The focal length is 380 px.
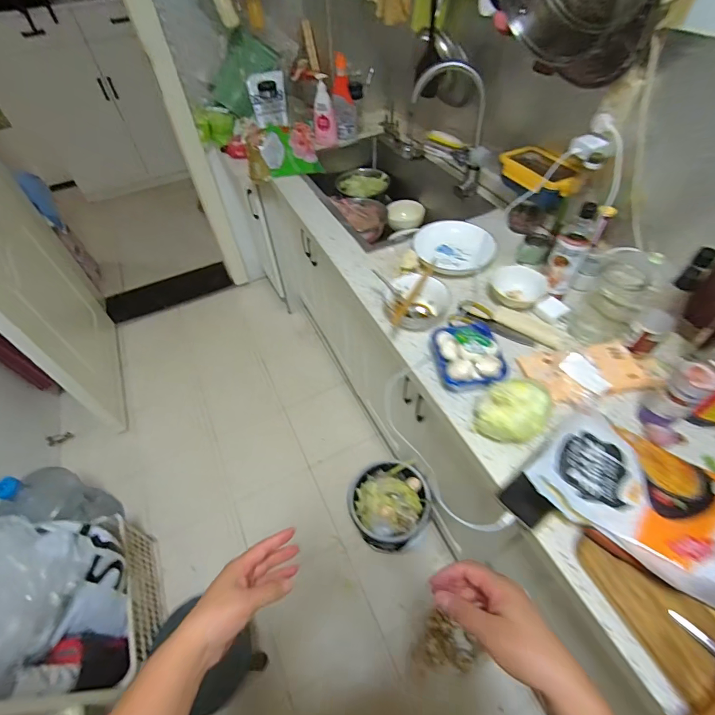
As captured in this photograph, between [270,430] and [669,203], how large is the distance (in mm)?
1493

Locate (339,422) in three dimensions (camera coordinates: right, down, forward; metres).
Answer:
(-0.076, 0.283, 1.650)

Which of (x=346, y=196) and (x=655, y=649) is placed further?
(x=346, y=196)

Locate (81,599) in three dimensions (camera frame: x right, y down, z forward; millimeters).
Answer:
(-662, 581, 911)

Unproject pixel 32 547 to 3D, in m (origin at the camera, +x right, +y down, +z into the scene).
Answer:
(-0.819, 0.479, 0.957)

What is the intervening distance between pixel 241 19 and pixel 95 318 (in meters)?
1.403

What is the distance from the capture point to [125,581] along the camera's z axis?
103.9 centimetres

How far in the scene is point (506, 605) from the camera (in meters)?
0.336

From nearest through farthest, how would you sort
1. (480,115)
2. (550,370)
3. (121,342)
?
(550,370) < (480,115) < (121,342)

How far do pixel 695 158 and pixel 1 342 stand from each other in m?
1.978

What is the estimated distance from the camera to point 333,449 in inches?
61.29

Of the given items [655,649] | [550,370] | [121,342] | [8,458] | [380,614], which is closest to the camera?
[655,649]

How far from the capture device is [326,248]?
108.9cm

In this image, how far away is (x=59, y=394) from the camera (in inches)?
62.51

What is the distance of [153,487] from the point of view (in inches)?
58.29

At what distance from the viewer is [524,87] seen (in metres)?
1.071

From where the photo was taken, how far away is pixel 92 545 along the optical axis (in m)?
0.952

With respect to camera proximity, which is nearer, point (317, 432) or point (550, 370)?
point (550, 370)

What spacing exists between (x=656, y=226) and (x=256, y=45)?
1.504 meters

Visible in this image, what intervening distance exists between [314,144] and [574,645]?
5.354 ft

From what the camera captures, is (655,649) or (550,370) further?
(550,370)

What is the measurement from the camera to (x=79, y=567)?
896mm

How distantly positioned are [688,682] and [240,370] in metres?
1.758
